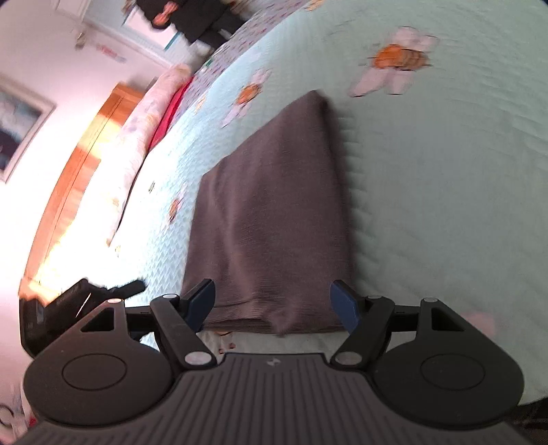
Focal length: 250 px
In this picture, how far from the camera is the quilt seen at (445, 188)? 157 millimetres
What depth does the camera see the garment seen at (271, 219) at? 223 millimetres
Depth of the pillow seen at (144, 137) from the viewer? 1193 millimetres
Report the depth value at pixel (269, 176). 240 millimetres
From where this photo was taken, how far away is pixel (84, 177)? 1254 millimetres
Camera-to-pixel (197, 52) range? 2047 millimetres
Tell me how far into the scene pixel (225, 167) sits, measured from the camera. 318 millimetres
